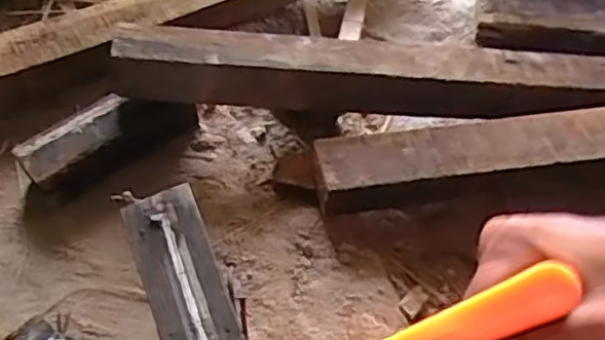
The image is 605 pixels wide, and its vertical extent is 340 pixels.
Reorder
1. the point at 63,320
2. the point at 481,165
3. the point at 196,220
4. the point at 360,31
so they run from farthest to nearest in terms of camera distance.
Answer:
the point at 360,31 > the point at 481,165 > the point at 63,320 > the point at 196,220

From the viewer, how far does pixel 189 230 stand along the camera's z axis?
1.441ft

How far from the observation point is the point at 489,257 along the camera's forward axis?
0.336m

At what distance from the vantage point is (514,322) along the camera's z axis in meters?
0.305

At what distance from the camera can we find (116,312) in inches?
22.04

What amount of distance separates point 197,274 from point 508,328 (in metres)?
0.198

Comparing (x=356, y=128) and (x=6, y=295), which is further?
(x=356, y=128)

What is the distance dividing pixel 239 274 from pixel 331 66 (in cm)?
20.8

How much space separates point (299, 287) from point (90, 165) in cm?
22.4

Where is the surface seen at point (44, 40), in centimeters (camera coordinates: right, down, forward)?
(-27.4, -13.7, 68.8)

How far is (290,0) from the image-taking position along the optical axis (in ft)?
2.595

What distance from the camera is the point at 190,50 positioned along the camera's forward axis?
1.975 ft

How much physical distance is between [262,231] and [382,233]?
12.8 centimetres

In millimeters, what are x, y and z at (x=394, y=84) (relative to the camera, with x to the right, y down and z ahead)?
(87, -81, 639)

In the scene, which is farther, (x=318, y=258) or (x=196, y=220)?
(x=318, y=258)

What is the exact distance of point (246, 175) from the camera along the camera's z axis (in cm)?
65.7

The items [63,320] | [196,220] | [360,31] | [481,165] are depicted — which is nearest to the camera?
[196,220]

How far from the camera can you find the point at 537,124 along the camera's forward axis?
641 mm

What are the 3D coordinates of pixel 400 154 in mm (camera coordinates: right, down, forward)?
(87, -14, 607)

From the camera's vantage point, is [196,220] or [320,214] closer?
[196,220]

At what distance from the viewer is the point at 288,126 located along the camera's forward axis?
0.698 meters

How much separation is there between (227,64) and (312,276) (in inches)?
8.12
